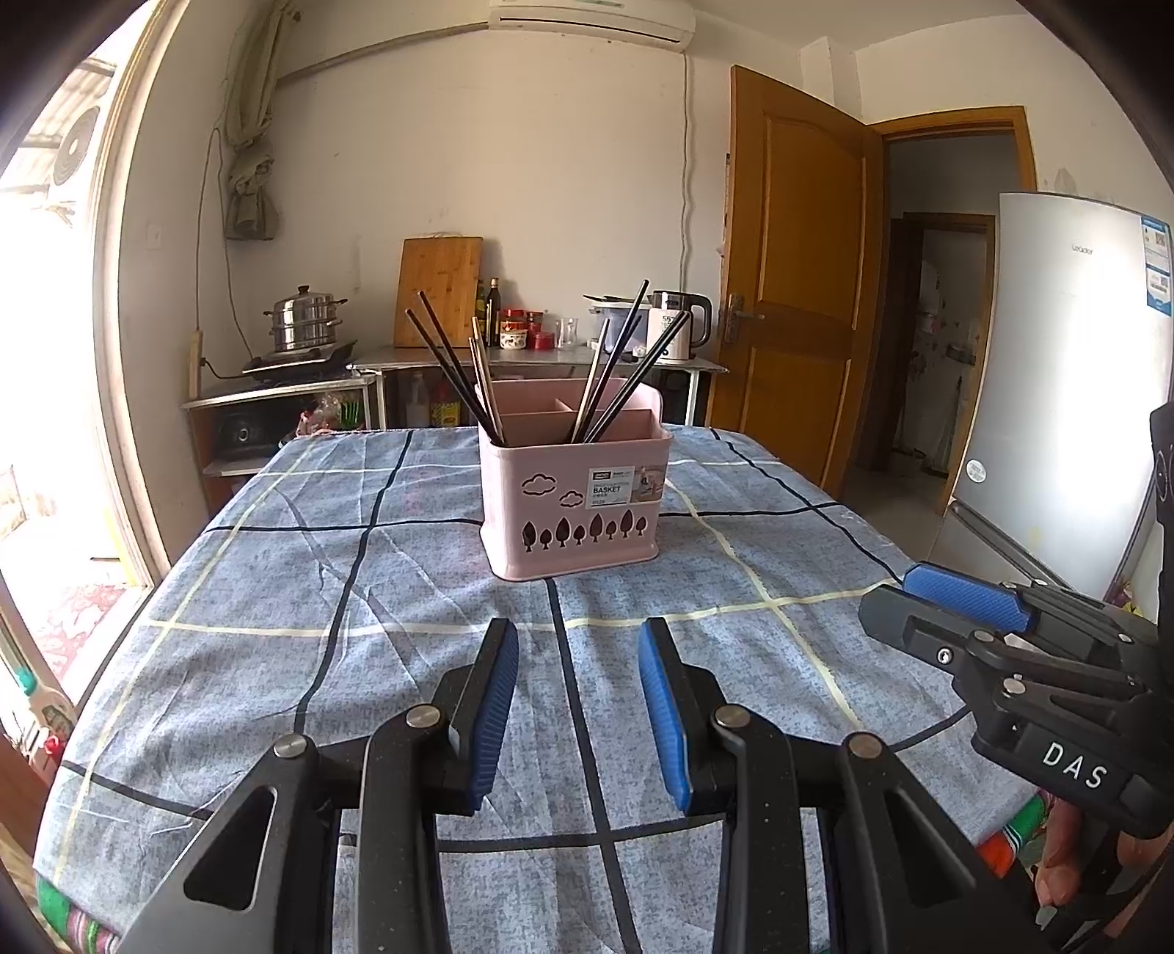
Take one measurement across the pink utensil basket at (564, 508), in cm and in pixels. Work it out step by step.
True size ≈ 17.2 cm
Edges: (574, 378), (578, 570)
Size in pixels = sqrt((578 - 574)^2 + (570 - 378)^2) = 192 px
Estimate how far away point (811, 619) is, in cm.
31.6
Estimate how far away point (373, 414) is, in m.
1.256
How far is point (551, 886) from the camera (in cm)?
14.6
